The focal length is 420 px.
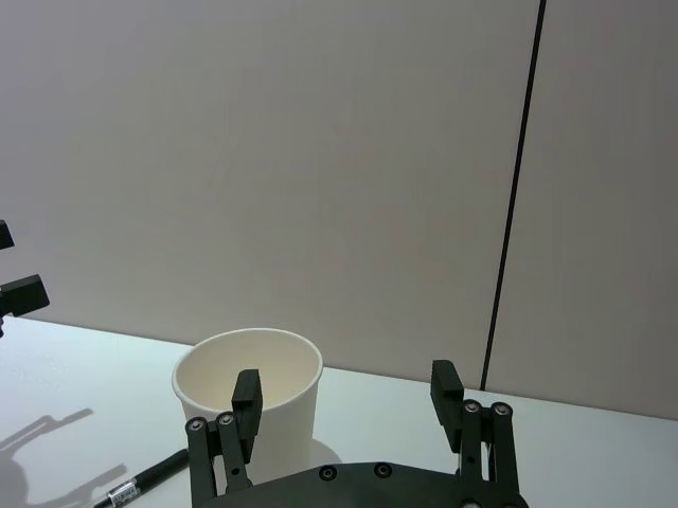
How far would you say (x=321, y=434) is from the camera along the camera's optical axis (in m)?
0.353

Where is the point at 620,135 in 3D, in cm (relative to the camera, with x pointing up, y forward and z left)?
(8.5, 29.8, -20.4)

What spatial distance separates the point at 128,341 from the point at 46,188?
19.4cm

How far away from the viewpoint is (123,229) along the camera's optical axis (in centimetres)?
45.3

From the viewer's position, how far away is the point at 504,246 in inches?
13.65

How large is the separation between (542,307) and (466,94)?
0.619 ft

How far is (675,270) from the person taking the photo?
31.7 cm

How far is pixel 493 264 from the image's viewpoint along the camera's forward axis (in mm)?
354

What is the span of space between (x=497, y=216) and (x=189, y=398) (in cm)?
26.4

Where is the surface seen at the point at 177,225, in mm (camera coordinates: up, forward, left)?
(30, 432, 166)

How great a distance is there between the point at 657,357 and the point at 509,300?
0.127 m

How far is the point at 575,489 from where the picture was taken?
303mm

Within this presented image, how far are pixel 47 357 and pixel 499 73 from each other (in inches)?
20.43

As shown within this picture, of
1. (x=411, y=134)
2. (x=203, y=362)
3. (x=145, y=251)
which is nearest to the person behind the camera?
(x=203, y=362)

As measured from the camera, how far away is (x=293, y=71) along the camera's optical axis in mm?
348

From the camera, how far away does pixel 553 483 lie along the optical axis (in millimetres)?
308

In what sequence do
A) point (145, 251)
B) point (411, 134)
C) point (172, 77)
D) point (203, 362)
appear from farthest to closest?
point (145, 251) → point (172, 77) → point (411, 134) → point (203, 362)

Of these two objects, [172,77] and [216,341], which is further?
[172,77]

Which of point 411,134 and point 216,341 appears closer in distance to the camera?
point 216,341

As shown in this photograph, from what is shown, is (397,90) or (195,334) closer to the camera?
(397,90)

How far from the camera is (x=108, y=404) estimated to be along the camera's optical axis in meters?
0.386

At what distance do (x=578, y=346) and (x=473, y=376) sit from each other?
0.314ft

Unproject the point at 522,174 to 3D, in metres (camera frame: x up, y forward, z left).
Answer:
(0.063, 0.324, -0.145)
